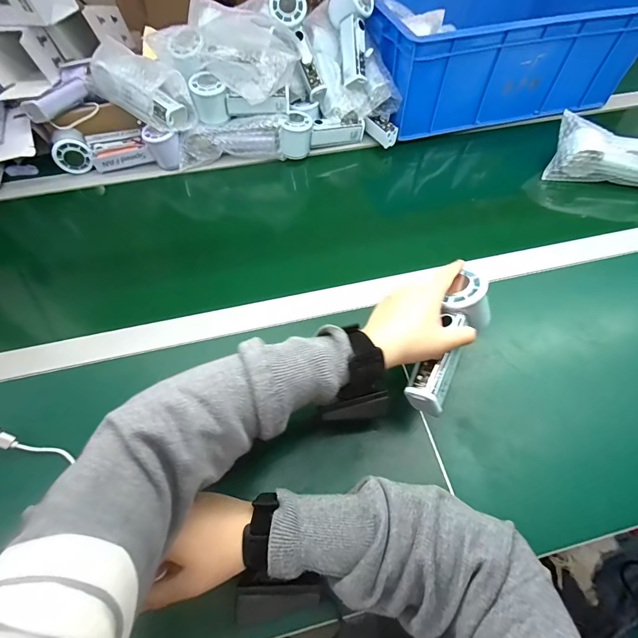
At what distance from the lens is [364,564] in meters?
0.258

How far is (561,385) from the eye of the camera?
0.413 metres

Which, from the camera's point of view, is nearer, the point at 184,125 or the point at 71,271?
the point at 184,125

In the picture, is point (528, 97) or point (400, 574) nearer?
point (400, 574)

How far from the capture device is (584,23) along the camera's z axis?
55.2 cm

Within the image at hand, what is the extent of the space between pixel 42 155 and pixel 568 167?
0.889 meters

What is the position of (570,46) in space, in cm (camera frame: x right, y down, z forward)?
(42.2, -45.7, 57.8)

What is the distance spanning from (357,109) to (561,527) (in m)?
0.648

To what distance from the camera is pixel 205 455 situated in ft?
0.830

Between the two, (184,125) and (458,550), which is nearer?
(458,550)

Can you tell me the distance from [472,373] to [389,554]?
0.233 metres

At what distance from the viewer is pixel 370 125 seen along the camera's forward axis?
0.618m

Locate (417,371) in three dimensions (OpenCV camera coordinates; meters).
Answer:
(0.095, 0.051, 0.334)

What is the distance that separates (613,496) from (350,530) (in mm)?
275

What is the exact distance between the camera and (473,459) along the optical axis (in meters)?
0.367

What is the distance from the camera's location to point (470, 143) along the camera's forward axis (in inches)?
25.99

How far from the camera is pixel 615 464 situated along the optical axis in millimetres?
364

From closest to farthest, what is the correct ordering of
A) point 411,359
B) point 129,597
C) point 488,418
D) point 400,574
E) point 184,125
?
point 129,597 < point 400,574 < point 411,359 < point 488,418 < point 184,125

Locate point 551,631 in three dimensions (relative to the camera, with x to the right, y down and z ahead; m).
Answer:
(0.151, 0.203, 0.223)

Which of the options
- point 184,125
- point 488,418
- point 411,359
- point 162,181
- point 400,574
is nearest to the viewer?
point 400,574

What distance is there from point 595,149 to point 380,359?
0.557 metres

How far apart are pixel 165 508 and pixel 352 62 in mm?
691

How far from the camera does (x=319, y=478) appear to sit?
360 mm
